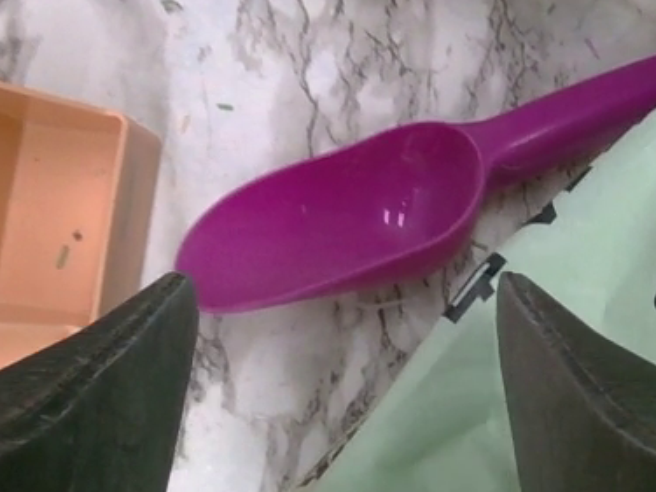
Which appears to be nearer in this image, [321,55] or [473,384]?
[473,384]

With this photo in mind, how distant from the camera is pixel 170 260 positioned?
0.33 meters

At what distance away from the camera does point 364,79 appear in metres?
0.33

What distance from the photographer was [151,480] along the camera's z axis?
12.2 cm

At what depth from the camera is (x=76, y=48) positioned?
339 mm

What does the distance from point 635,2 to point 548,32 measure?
0.04 meters

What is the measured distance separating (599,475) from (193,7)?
298 mm

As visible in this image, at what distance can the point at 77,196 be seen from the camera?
33.3 centimetres

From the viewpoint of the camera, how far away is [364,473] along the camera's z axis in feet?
0.50

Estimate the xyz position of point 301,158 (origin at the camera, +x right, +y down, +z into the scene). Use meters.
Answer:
(-0.011, -0.038, 0.328)

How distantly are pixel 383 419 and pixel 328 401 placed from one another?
0.17 m

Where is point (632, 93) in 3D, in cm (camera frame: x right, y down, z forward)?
(12.0, -6.0, 28.6)

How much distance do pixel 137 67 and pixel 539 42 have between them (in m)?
0.18

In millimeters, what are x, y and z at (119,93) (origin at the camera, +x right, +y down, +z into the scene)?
(-91, -67, 336)

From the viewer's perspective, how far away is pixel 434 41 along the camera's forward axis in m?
0.33

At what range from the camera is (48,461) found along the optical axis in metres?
0.09

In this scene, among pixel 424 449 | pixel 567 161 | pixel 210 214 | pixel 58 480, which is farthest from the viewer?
pixel 567 161

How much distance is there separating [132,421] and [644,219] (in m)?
0.11

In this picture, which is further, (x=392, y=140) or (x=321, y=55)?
(x=321, y=55)

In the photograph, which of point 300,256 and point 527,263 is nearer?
point 527,263

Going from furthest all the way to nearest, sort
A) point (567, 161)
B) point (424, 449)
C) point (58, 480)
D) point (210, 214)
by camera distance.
point (567, 161)
point (210, 214)
point (424, 449)
point (58, 480)

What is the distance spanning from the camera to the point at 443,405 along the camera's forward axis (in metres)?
0.15

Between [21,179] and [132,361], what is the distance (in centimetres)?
25.2
